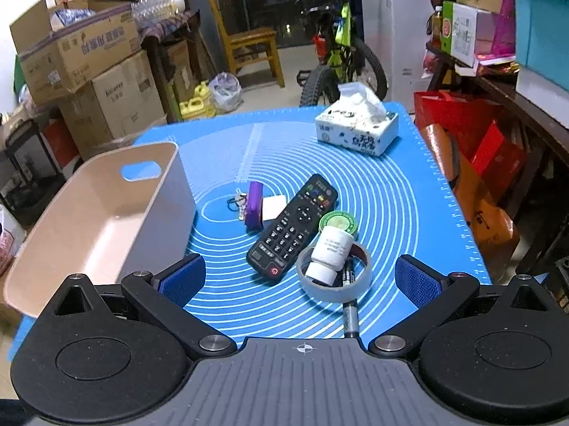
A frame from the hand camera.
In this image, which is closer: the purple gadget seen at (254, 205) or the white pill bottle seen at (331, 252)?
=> the white pill bottle
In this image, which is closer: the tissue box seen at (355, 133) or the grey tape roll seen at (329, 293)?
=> the grey tape roll
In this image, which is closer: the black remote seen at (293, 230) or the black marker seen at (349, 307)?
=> the black marker
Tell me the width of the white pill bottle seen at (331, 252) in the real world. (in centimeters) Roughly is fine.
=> about 4 cm
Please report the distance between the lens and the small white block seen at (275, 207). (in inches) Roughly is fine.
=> about 16 in
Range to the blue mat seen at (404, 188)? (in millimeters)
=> about 440 mm
